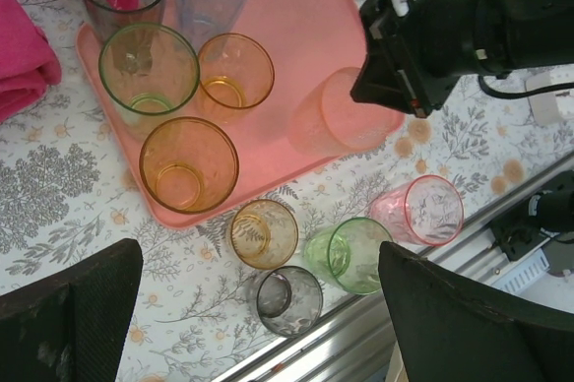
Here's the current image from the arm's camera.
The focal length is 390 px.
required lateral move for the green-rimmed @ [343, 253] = right
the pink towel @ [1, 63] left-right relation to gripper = left
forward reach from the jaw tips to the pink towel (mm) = 244
